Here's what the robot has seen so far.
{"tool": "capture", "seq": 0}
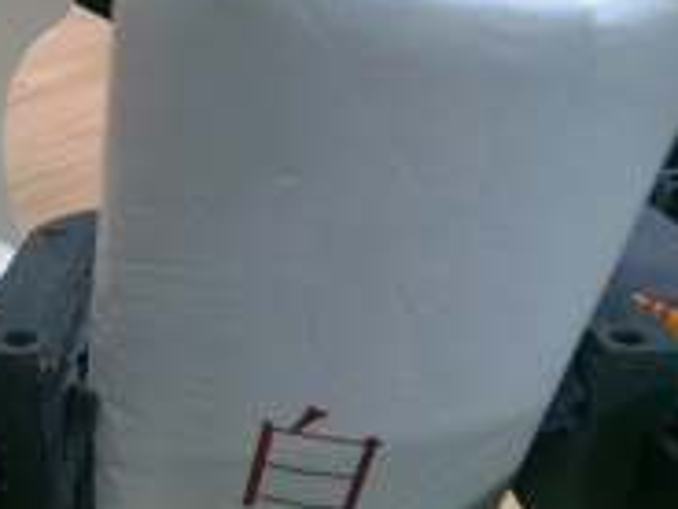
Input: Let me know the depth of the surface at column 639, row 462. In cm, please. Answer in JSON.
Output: {"estimate_cm": 8.2}
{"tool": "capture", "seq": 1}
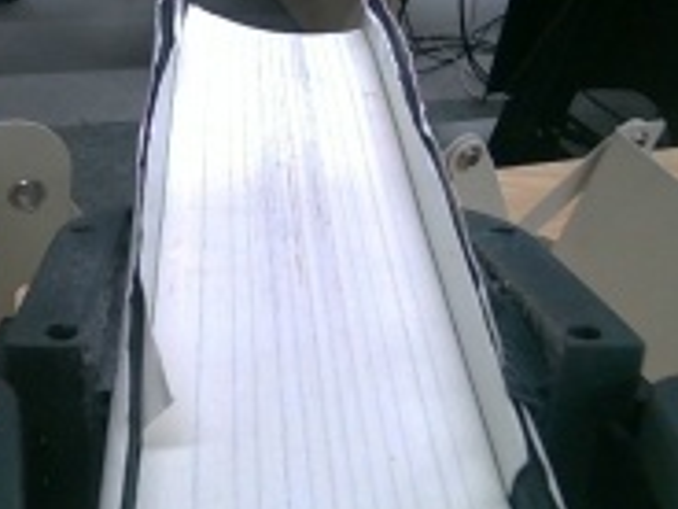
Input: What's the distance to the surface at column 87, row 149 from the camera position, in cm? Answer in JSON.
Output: {"estimate_cm": 149.4}
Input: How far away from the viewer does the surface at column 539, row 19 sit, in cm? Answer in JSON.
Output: {"estimate_cm": 160.8}
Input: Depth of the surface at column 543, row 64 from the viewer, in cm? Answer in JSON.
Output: {"estimate_cm": 164.1}
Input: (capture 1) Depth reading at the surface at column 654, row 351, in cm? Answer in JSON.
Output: {"estimate_cm": 28.4}
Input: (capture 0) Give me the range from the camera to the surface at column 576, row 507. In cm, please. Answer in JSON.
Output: {"estimate_cm": 8.4}
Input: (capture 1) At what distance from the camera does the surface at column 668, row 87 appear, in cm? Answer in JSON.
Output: {"estimate_cm": 145.7}
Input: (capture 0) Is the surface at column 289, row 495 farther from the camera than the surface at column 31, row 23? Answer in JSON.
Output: {"estimate": false}
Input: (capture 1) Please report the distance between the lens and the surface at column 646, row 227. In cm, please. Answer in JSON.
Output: {"estimate_cm": 27.7}
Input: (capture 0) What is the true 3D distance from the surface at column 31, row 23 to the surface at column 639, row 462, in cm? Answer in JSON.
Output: {"estimate_cm": 26.6}
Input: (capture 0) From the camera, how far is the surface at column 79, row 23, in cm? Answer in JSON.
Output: {"estimate_cm": 54.8}
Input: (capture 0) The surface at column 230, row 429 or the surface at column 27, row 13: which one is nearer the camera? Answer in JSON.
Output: {"estimate": "surface at column 230, row 429"}
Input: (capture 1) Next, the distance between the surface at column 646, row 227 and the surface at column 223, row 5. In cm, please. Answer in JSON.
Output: {"estimate_cm": 187.2}
